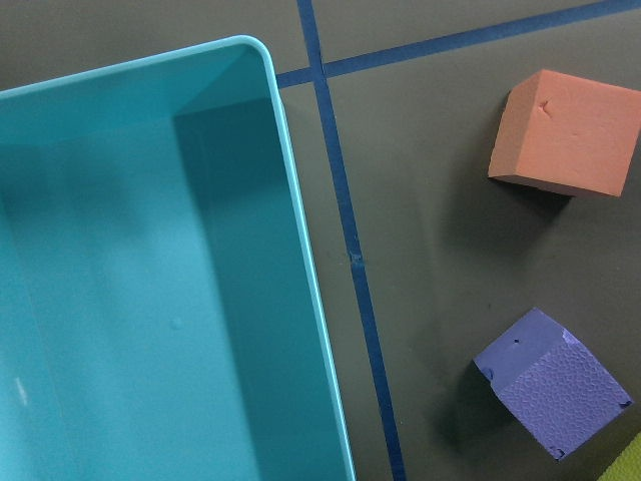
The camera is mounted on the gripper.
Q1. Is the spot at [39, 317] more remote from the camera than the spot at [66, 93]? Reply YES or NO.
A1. YES

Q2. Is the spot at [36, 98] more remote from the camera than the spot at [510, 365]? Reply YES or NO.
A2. NO

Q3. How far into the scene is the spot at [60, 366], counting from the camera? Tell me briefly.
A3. Looking through the camera, the spot at [60, 366] is about 36.3 cm away.

